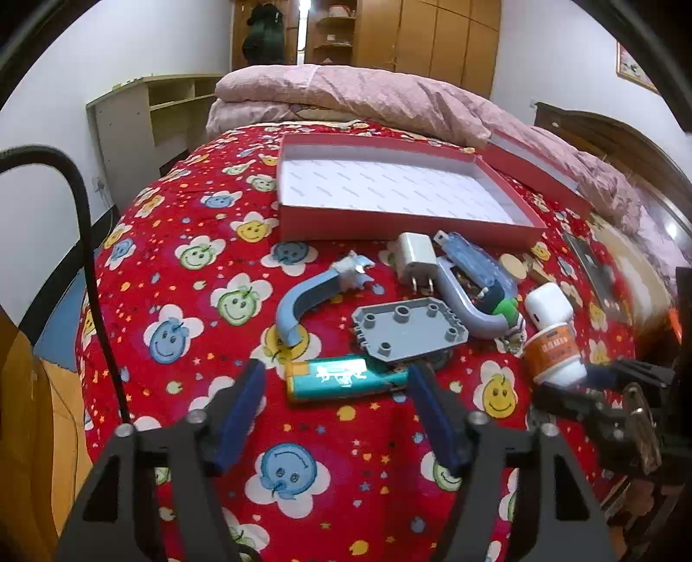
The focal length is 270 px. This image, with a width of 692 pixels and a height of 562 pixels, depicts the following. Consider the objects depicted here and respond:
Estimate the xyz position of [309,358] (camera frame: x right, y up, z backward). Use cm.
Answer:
(-1.4, -3.5, -14.7)

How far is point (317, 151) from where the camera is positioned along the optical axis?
295 mm

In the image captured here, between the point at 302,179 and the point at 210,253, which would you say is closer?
the point at 210,253

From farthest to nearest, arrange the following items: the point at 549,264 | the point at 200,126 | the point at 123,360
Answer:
the point at 200,126 > the point at 549,264 > the point at 123,360

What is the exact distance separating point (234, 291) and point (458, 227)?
0.596 feet

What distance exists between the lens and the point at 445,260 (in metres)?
0.183

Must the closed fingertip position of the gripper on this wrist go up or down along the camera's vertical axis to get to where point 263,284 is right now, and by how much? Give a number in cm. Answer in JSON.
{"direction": "up", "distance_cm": 4.2}

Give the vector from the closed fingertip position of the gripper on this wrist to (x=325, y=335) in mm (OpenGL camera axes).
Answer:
(-6, 11, -26)

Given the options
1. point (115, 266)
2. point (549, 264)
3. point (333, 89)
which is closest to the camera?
point (115, 266)

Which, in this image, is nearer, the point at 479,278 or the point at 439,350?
the point at 439,350

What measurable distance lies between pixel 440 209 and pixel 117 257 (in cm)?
31.8

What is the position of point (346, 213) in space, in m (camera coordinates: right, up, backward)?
(0.008, 0.058, -0.181)

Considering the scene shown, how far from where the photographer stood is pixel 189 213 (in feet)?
0.702

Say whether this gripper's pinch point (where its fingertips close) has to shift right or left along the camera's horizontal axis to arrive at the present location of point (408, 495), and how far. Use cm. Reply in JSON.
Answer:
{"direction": "right", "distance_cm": 3.7}

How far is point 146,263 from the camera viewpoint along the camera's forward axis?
171 millimetres

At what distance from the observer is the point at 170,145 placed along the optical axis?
1424 millimetres

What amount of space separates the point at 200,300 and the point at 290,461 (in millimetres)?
114

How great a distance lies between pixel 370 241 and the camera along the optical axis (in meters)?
0.209

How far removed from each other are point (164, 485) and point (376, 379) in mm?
127

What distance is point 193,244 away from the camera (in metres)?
0.190

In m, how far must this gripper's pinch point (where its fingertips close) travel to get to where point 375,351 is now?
0.024

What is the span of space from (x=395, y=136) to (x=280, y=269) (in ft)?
1.576

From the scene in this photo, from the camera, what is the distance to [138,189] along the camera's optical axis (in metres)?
1.017

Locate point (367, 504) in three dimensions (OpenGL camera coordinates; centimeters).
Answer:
(1.6, -10.0, -9.7)

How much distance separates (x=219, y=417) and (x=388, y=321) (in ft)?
0.366

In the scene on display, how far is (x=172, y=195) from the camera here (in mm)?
230
